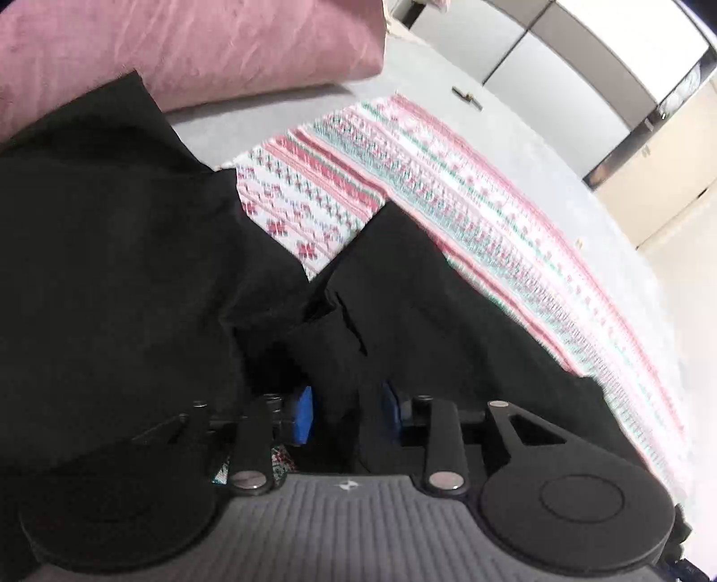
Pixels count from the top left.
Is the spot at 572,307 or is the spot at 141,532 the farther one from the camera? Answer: That's the spot at 572,307.
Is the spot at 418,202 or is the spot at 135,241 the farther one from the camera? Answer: That's the spot at 418,202.
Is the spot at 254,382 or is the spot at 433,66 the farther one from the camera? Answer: That's the spot at 433,66.
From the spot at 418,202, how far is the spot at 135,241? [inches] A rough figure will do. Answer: 10 inches
